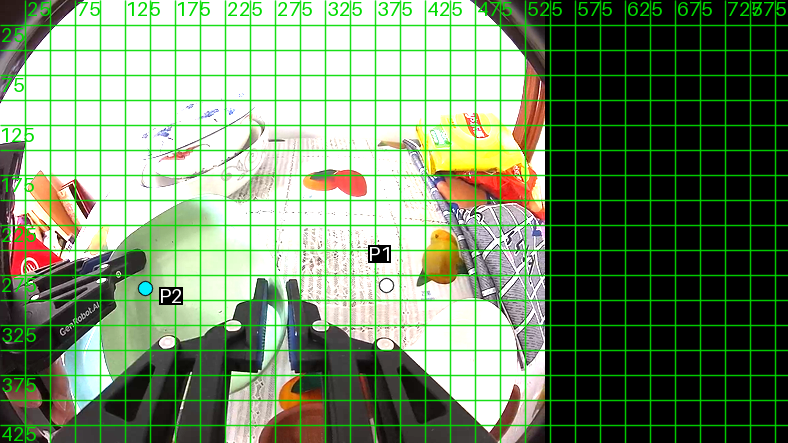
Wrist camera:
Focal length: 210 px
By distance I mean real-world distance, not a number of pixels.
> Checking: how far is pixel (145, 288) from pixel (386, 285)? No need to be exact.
Somewhere around 22 centimeters.
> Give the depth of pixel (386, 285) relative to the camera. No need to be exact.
Pixel (386, 285) sits about 17 centimeters away.
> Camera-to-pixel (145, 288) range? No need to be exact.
Looks like 15 centimeters.
